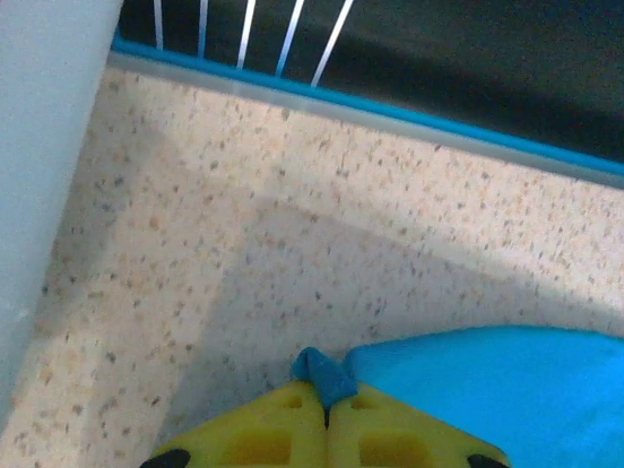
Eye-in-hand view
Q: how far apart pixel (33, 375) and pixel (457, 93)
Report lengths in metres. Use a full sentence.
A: Pixel (33, 375) and pixel (457, 93) are 0.22 m apart.
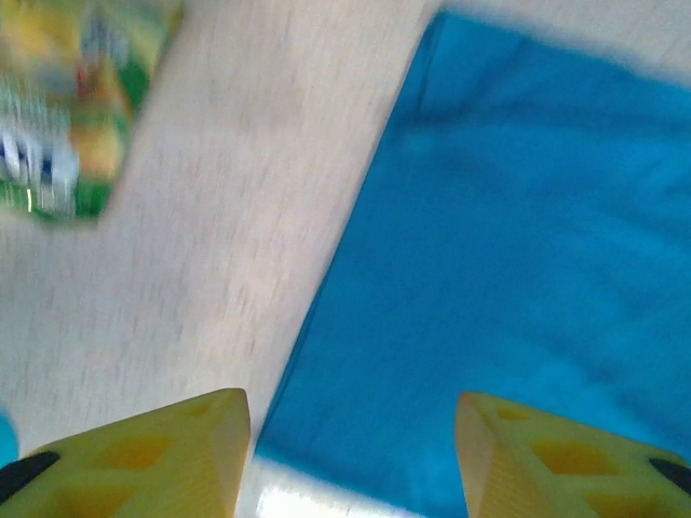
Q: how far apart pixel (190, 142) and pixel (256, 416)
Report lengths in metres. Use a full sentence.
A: Pixel (190, 142) and pixel (256, 416) are 0.18 m apart.
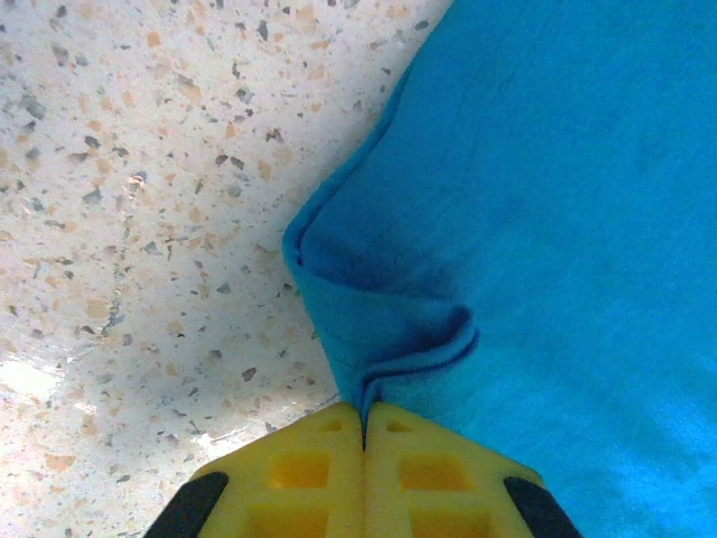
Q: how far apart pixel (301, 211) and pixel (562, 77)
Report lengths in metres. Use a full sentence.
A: Pixel (301, 211) and pixel (562, 77) are 0.07 m apart.
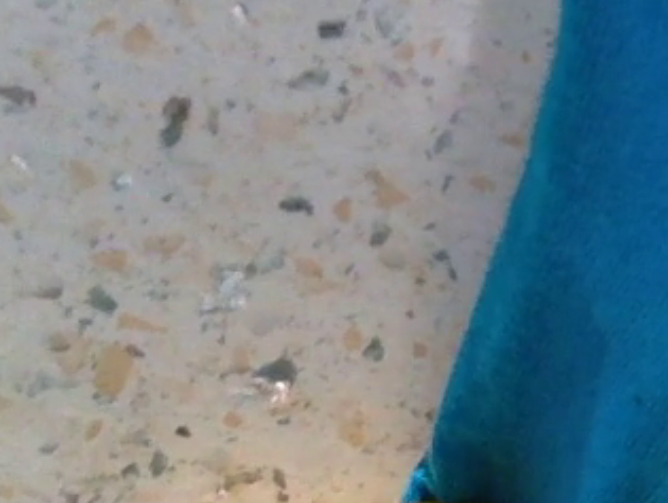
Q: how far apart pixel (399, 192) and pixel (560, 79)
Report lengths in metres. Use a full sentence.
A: Pixel (399, 192) and pixel (560, 79) are 0.02 m apart.
